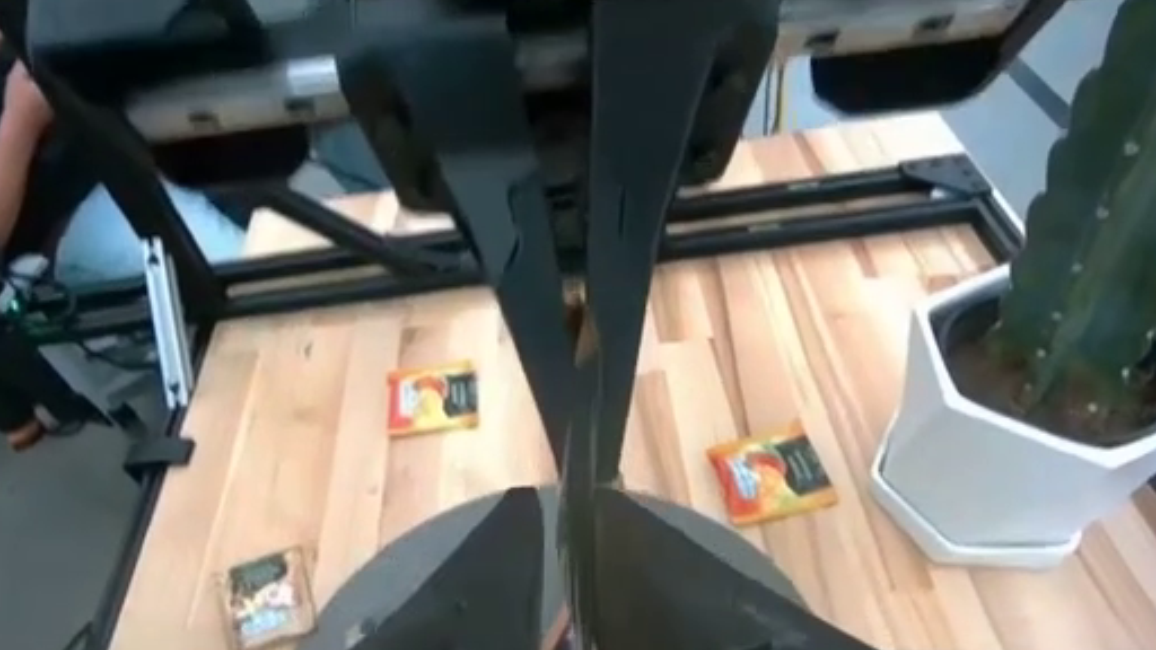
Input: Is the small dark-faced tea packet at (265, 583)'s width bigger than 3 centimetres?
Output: Yes
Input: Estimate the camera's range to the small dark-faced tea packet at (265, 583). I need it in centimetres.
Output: Looks like 53.3 centimetres.
